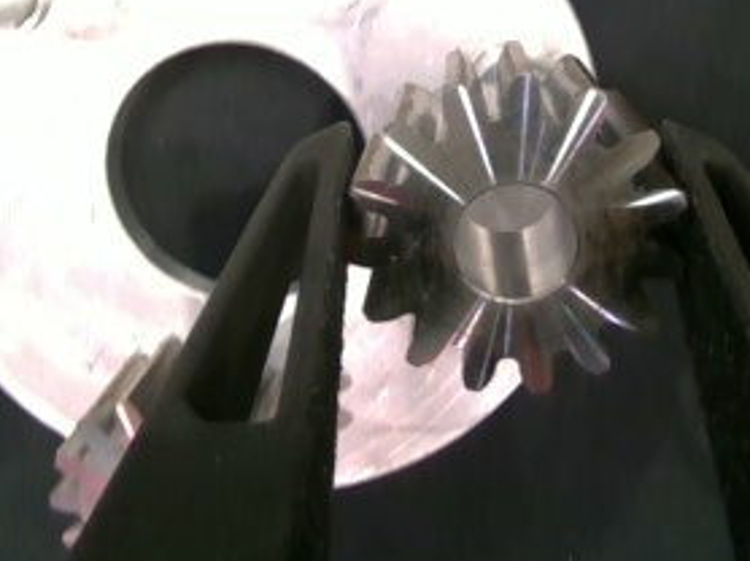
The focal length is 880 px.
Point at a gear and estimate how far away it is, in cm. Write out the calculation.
Location: (513, 190)
Edge pixels: (459, 349), (570, 57)
Size in the image = sqrt((570 - 459)^2 + (349 - 57)^2) = 312 px
Actual size: about 4.0 cm
Distance from the camera = focal length * actual size / size in the image = 880 * 4.0 / 312 = 11.3 cm
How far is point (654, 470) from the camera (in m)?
0.187
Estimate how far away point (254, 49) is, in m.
0.165
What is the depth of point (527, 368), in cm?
11.1
